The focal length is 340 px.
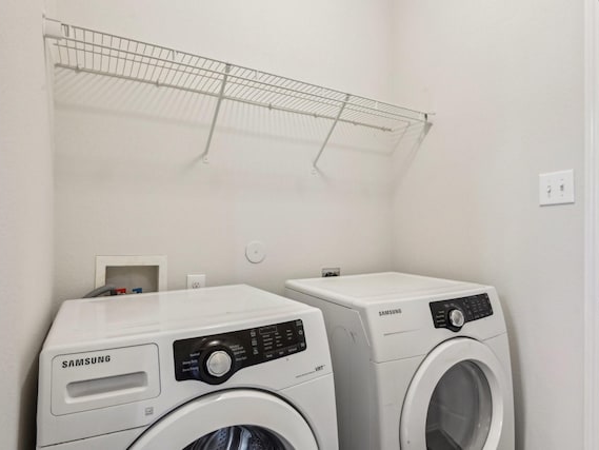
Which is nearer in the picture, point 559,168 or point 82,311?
point 82,311

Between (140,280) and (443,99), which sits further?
(443,99)

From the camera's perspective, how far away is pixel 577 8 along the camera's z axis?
1.17 meters

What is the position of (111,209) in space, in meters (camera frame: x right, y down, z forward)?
(-0.72, -0.06, 1.33)

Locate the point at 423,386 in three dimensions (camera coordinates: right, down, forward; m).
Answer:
(0.38, 0.49, 1.04)

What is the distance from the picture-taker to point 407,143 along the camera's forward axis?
189cm

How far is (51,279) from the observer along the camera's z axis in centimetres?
113

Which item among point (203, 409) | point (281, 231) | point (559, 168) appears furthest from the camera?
point (281, 231)

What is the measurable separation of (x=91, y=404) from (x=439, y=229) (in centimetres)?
153

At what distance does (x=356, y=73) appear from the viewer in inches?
75.4

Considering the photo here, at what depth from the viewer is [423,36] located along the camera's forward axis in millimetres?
1799

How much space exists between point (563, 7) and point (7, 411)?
6.22ft

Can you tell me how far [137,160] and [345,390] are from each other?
116 cm

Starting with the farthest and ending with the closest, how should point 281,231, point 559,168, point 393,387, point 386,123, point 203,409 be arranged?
point 386,123 → point 281,231 → point 559,168 → point 393,387 → point 203,409

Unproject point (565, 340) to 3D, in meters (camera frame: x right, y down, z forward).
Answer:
(0.95, 0.41, 1.19)

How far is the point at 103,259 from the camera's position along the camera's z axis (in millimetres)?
1302

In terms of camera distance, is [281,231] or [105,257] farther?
[281,231]

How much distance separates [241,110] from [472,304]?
1259 mm

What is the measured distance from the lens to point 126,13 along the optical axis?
1.36 m

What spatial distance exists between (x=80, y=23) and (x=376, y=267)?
5.63 ft

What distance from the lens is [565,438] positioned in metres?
1.19

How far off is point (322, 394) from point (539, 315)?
0.94 m

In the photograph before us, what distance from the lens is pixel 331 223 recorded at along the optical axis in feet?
5.93
